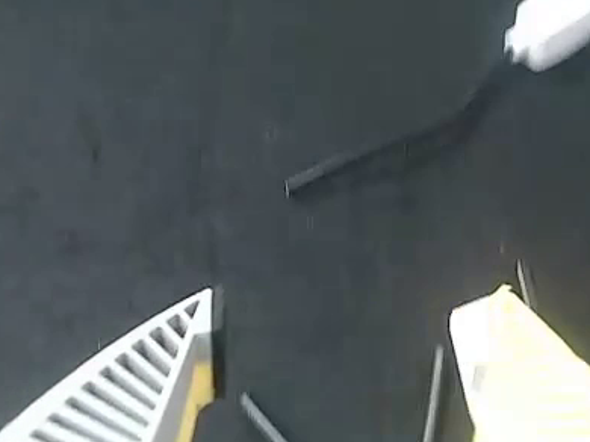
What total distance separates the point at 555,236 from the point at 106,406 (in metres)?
0.218

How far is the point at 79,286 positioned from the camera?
0.274 meters

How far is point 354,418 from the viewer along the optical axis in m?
0.243

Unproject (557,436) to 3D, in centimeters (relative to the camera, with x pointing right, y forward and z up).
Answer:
(3.3, 9.1, -2.7)

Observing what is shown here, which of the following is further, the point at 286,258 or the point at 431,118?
the point at 431,118

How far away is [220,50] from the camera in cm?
32.7

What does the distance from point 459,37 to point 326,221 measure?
11.4cm

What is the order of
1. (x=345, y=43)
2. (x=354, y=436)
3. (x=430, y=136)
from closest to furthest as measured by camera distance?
(x=354, y=436)
(x=430, y=136)
(x=345, y=43)

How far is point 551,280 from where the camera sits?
264 mm

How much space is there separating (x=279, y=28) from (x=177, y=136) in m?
0.077

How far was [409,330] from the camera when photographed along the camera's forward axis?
257 millimetres

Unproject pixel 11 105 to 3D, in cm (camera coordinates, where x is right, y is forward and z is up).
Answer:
(-13.7, 32.2, 5.6)

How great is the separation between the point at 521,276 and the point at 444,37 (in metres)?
0.121

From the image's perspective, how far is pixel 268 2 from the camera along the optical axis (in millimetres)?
340

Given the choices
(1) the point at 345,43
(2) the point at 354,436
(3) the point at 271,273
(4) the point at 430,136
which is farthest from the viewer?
(1) the point at 345,43

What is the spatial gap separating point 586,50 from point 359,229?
0.138 m

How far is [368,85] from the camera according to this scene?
1.019 feet

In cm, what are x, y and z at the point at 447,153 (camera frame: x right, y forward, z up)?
(6.4, 29.3, 2.9)

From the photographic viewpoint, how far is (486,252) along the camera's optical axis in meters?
0.271

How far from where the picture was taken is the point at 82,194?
0.964 ft

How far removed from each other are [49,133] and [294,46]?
0.401 feet

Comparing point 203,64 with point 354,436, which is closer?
point 354,436
